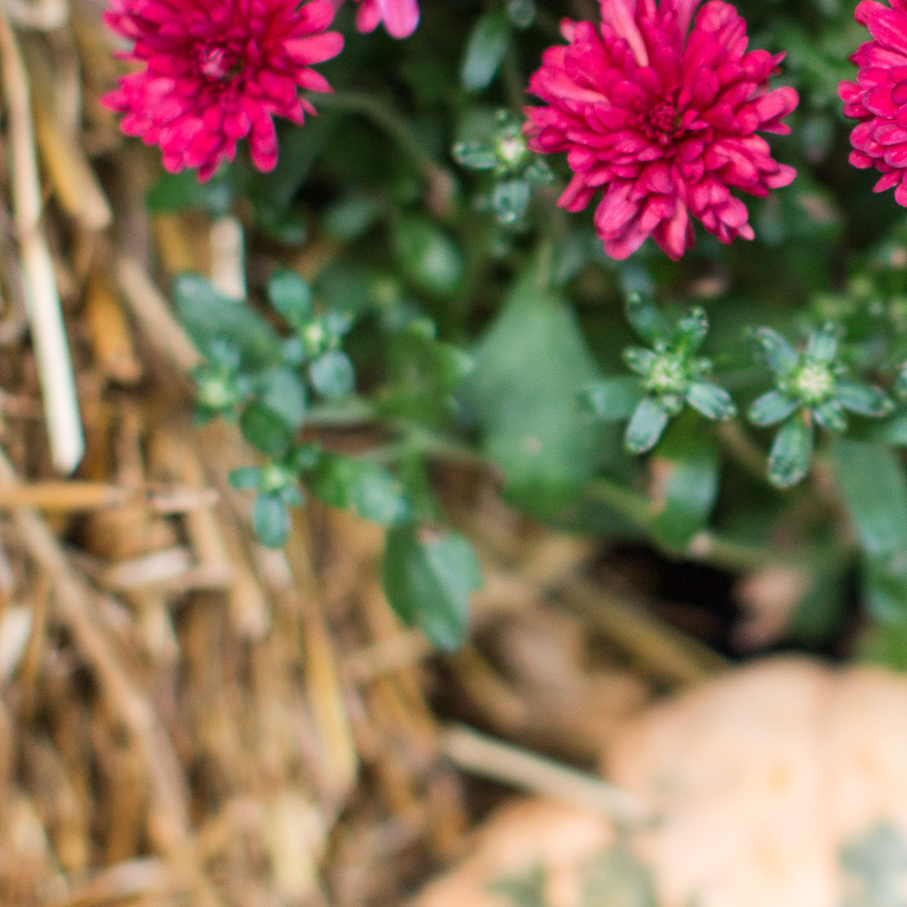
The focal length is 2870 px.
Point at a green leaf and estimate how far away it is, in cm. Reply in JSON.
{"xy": [534, 401], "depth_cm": 44.2}
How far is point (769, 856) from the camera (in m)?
0.50
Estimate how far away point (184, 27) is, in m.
0.40
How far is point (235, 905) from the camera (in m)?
0.51
